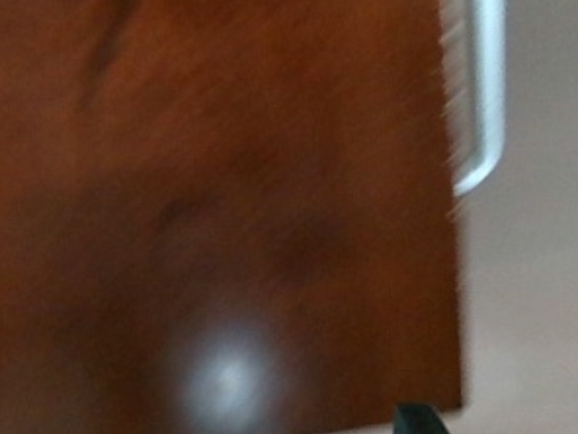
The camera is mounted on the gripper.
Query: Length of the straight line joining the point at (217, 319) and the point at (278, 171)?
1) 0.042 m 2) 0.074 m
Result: 2) 0.074 m
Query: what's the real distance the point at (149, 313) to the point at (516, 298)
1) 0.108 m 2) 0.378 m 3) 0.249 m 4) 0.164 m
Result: 2) 0.378 m
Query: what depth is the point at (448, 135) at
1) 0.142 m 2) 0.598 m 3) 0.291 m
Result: 3) 0.291 m
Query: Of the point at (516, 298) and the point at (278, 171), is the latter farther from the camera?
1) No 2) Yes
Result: 1) No
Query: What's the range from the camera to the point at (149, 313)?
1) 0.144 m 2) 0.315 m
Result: 2) 0.315 m
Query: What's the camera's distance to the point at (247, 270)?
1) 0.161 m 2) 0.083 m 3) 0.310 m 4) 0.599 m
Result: 3) 0.310 m
